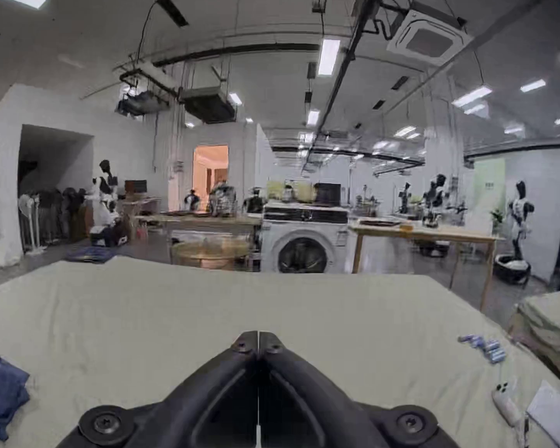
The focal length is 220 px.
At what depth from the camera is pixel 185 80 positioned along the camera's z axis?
16.998 ft

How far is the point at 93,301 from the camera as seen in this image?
52.9cm

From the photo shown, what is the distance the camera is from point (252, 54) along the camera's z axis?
17.790 ft

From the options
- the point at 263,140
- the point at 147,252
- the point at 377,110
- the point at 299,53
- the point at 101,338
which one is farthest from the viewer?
the point at 377,110

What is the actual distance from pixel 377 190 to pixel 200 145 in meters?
6.241

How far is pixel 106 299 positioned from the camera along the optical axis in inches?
22.29

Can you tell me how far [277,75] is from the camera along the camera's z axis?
6660 mm

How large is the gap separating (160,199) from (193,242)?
14.745 ft

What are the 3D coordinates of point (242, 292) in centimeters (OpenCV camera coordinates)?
(-13.7, 25.6, 78.5)

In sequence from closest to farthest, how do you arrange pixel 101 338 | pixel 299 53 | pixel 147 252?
1. pixel 101 338
2. pixel 147 252
3. pixel 299 53

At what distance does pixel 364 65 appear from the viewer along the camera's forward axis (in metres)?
5.508

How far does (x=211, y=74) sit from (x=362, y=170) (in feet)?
21.655

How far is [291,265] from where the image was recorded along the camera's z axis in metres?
1.560

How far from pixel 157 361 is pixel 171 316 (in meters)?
0.200

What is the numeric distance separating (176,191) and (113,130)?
2.601 meters

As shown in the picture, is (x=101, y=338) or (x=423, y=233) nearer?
(x=101, y=338)

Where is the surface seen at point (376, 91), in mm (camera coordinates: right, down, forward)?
(3809, -5102, 7102)

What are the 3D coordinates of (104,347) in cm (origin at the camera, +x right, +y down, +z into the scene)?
(-41.9, 29.7, 35.5)

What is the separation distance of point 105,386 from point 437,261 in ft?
15.271

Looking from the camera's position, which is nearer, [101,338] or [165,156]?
[101,338]

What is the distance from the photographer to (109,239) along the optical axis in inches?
114.72

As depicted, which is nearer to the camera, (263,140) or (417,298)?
(417,298)

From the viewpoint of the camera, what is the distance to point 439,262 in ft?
11.071
